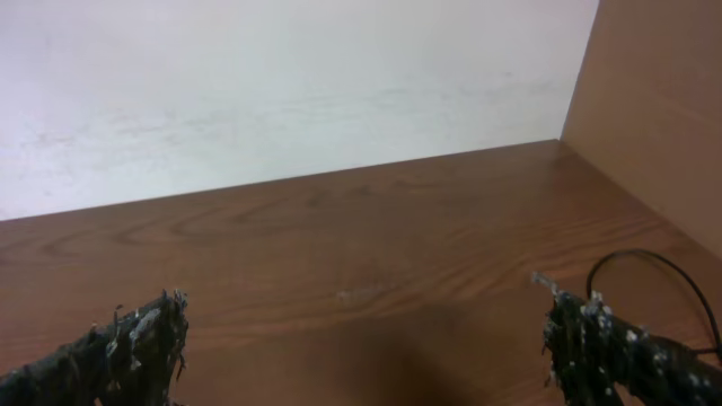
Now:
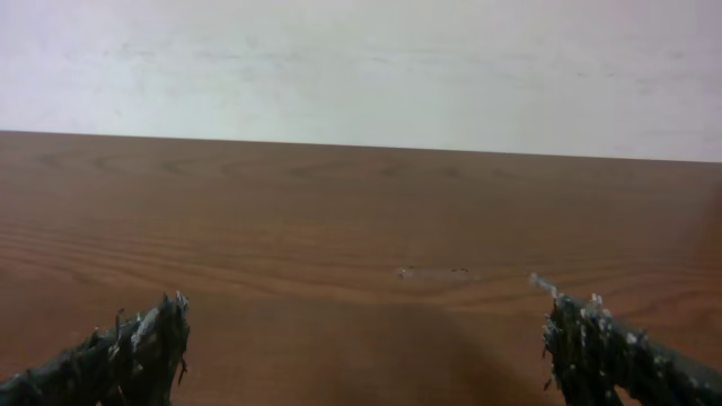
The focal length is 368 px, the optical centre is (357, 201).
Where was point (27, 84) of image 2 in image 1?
out of view
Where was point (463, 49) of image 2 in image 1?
[353, 92]
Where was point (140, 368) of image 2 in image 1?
on the gripper
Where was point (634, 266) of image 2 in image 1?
[492, 249]
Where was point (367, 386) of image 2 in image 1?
[334, 385]
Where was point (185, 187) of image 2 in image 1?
[146, 258]
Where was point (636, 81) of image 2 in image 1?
[485, 96]
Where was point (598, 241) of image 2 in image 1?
[470, 234]
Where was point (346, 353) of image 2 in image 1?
[316, 367]
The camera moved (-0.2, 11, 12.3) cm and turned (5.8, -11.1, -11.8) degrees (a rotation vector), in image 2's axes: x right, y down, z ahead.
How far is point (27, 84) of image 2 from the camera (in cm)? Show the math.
In image 1: out of view, so can't triangulate
Depth ≈ 61.3 cm
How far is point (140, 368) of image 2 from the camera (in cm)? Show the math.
In image 1: it moves with the camera, so can't triangulate
Depth ≈ 7.9 cm
